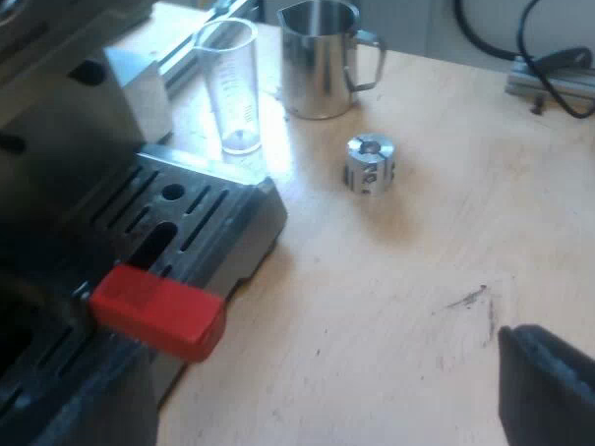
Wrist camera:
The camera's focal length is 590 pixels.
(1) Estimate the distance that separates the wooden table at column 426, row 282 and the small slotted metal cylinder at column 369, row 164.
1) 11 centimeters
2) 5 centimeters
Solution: 1
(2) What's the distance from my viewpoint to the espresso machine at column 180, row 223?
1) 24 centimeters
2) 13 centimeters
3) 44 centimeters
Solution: 3
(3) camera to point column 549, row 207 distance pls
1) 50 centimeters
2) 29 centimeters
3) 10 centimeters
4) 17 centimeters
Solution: 1
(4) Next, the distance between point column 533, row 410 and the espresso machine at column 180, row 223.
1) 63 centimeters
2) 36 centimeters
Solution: 2
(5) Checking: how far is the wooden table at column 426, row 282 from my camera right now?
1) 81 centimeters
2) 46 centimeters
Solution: 2
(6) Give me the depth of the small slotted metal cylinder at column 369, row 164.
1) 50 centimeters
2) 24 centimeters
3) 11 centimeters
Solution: 1
